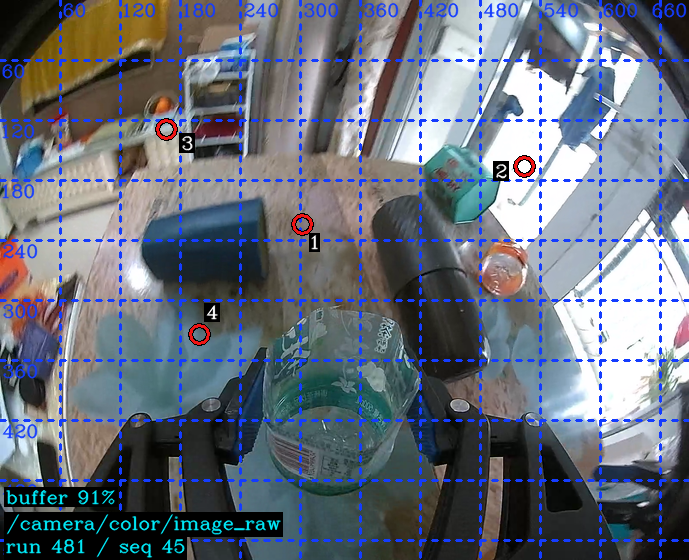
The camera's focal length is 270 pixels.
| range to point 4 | 20.1cm |
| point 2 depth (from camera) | 172.9cm |
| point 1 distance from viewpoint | 29.8cm |
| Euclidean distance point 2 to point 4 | 256.9cm |
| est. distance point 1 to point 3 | 131.1cm |
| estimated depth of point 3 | 97.2cm |
